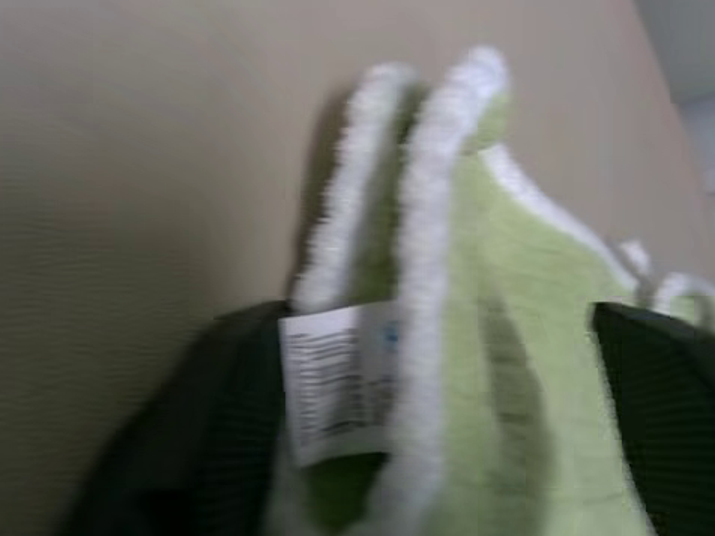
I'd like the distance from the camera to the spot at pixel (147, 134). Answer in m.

Maybe 0.090 m.

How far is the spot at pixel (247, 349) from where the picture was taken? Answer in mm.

Close to 76 mm.

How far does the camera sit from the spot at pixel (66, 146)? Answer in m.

It's about 0.080 m away.

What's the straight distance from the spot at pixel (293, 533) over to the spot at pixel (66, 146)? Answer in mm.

Estimated: 62 mm.

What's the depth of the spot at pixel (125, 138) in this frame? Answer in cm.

I'd estimate 8.6 cm.

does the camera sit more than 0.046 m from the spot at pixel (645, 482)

Yes

